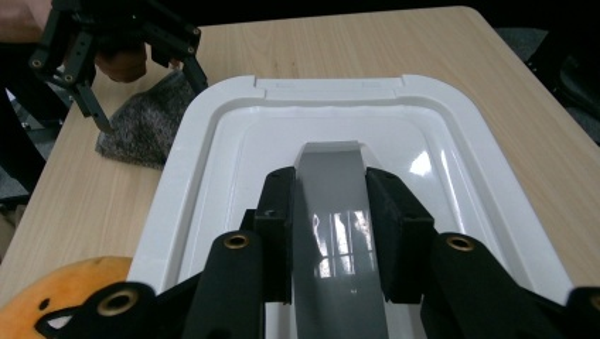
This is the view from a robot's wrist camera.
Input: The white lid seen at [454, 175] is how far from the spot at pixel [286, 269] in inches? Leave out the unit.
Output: 4.6
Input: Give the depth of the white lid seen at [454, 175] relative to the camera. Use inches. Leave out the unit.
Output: 6.1
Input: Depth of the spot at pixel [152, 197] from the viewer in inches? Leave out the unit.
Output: 12.1
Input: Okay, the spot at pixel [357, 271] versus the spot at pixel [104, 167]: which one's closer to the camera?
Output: spot at pixel [357, 271]
